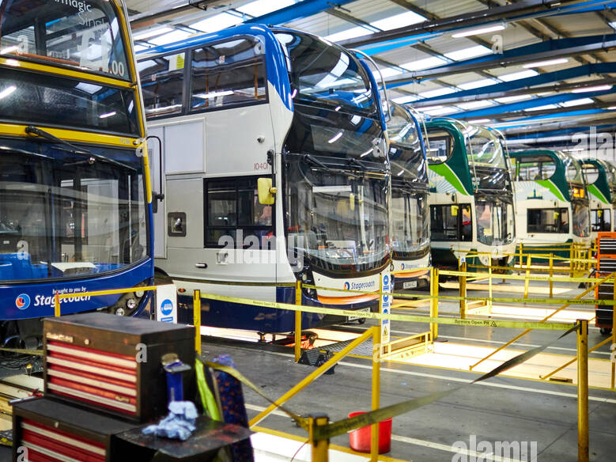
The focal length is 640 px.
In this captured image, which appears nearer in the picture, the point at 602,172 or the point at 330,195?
the point at 330,195

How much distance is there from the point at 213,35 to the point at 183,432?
29.7 ft

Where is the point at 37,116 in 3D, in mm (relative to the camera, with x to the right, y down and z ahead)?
(-2637, -1110, 6216)

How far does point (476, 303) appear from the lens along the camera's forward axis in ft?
53.7

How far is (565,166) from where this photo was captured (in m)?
27.3

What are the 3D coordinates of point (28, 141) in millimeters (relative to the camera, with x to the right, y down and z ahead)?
(-2683, -860, 6103)

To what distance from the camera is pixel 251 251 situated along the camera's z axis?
32.9 ft

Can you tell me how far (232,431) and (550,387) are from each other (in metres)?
6.22

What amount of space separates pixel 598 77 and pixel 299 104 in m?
19.5

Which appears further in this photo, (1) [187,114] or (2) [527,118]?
(2) [527,118]

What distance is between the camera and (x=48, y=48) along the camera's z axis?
6.51m

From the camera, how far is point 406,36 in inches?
667

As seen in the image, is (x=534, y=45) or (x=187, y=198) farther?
(x=534, y=45)

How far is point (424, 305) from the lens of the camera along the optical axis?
16594mm

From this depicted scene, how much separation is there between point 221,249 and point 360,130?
3.10m

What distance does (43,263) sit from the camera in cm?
623

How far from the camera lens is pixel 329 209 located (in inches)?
409

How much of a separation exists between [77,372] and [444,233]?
61.1 ft

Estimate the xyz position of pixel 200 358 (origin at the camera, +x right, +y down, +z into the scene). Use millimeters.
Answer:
(-599, 711, 3502)

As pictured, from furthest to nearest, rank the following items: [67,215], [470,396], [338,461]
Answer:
1. [470,396]
2. [67,215]
3. [338,461]

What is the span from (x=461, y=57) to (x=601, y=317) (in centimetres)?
1381

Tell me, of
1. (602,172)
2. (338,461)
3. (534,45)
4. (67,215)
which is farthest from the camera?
(602,172)

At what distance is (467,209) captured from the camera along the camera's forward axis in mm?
20862
